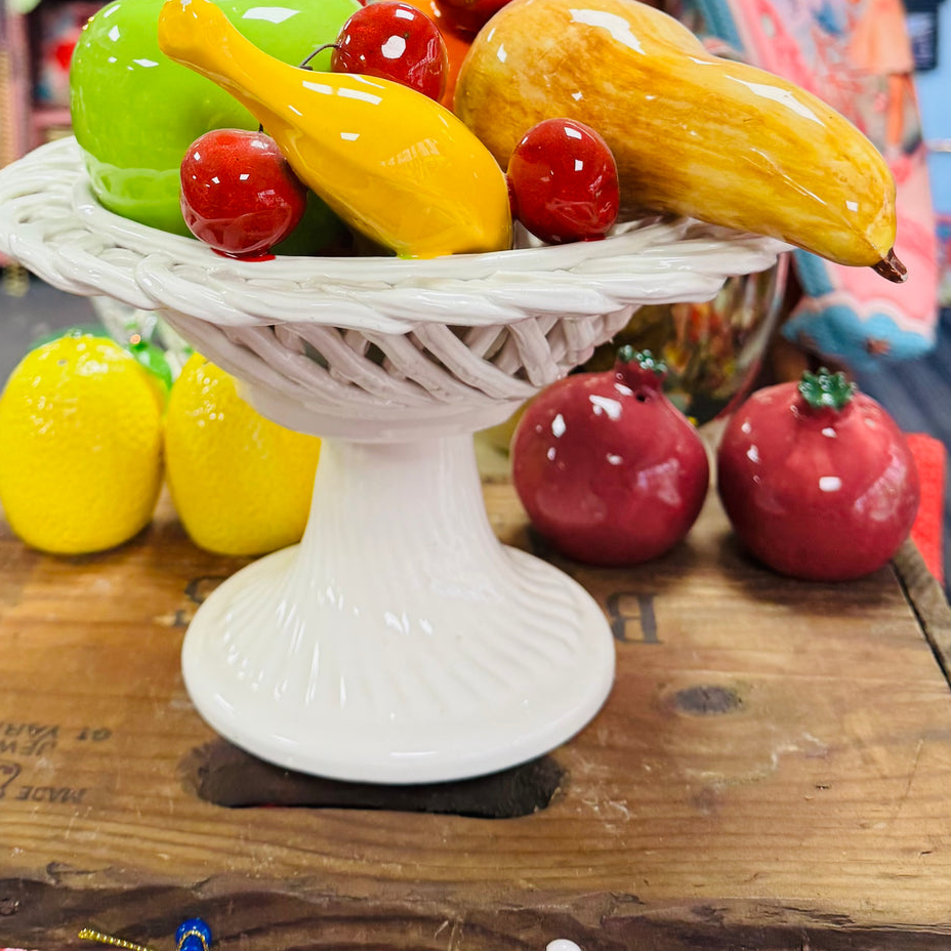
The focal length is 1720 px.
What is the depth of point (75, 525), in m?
0.627
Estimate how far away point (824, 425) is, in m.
0.600
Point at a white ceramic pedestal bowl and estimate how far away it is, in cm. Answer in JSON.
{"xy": [385, 483], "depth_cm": 53.7}
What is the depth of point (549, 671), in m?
0.547
